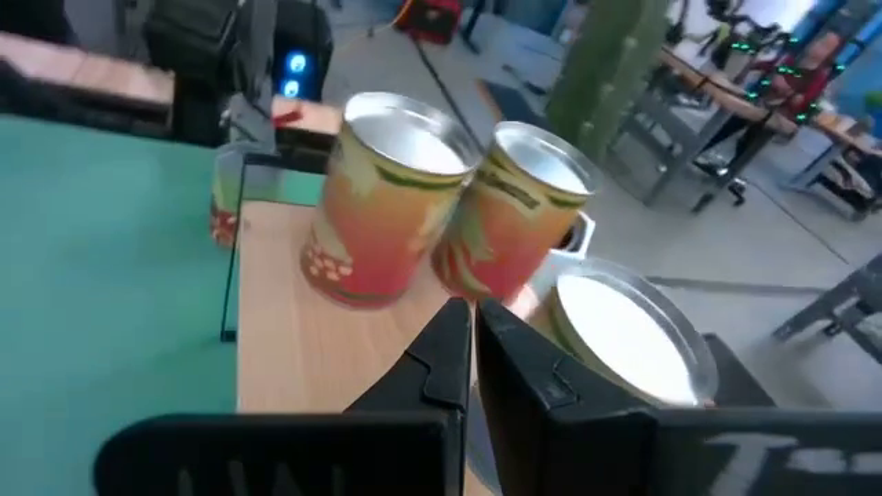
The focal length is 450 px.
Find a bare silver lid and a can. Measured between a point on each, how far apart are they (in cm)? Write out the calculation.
Bare silver lid: pixel (405, 130), depth ≈ 21.4 cm
Can: pixel (405, 157), depth ≈ 19.8 cm
Gap across the image ≈ 1.6 cm
Depth gap = 21.4 − 19.8 = 1.6 cm
Distance = √(gap across the image² + depth gap²) = √(1.6² + 1.6²) = 2.3 cm
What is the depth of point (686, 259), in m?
2.673
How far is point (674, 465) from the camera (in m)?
0.035
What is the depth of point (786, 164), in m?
4.452
